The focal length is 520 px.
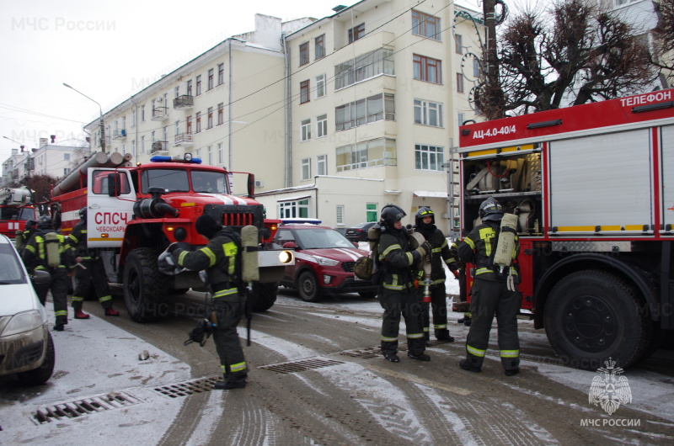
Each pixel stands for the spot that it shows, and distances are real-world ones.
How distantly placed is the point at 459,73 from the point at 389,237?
2819 cm

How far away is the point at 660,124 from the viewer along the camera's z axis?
521cm

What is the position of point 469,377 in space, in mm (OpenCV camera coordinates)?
(1369, 1596, 5418)

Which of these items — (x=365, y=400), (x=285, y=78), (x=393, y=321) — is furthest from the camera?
(x=285, y=78)

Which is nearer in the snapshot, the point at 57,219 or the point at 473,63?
the point at 57,219

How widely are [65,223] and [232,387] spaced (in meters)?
8.78

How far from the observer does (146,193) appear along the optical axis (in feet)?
31.0

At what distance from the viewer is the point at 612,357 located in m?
5.32

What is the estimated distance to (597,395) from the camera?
4754mm

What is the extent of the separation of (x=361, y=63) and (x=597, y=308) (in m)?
27.9

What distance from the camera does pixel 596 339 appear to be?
5.45 metres

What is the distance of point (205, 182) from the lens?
383 inches

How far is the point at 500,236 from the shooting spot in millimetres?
5586

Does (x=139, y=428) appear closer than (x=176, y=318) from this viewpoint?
Yes

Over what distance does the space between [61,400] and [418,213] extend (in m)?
4.56

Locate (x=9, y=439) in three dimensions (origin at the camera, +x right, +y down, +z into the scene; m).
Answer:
(-2.48, 1.64, 3.98)

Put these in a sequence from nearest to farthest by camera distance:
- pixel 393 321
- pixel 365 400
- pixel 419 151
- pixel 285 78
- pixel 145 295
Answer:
1. pixel 365 400
2. pixel 393 321
3. pixel 145 295
4. pixel 419 151
5. pixel 285 78

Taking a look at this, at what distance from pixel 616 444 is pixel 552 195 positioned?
3.06 metres

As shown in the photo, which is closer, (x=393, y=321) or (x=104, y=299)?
(x=393, y=321)

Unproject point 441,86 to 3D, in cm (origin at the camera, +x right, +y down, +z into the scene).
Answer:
(632, -824, 3161)

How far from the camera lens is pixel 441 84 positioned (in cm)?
3162

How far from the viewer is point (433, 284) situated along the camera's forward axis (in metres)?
6.94

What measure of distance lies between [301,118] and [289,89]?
255 cm
